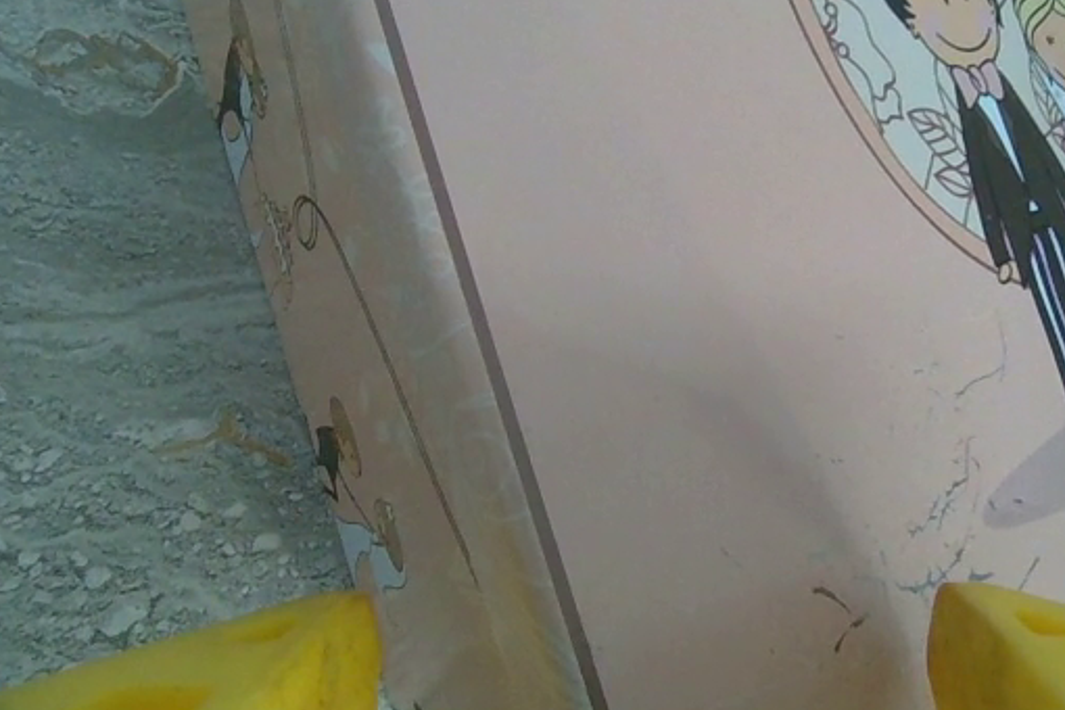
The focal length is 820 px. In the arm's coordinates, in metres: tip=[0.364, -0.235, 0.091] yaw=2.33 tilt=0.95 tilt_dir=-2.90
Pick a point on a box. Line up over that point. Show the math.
Box: at (754, 241)
Spot straight below the gripper: (641, 627)
Offset right in the picture ≈ 0.006 m
Offset up in the picture ≈ 0.044 m
Picture right, in the arm's axes = (cos(yaw), sin(yaw)) = (cos(2.33), sin(2.33)) = (-0.688, 0.725)
Picture up, in the arm's axes = (-sin(yaw), cos(yaw)) = (-0.725, -0.688)
Move = offset right × picture right + offset up × picture up = 0.006 × (-0.688, 0.725) + 0.044 × (-0.725, -0.688) = (-0.036, -0.026) m
New position = tip + move = (0.364, -0.235) + (-0.036, -0.026) = (0.328, -0.261) m
Distance to move = √((-0.036)² + (-0.026)²) = 0.044 m
Lined up already (within 0.02 m)? 0.044 ≥ 0.02, so no
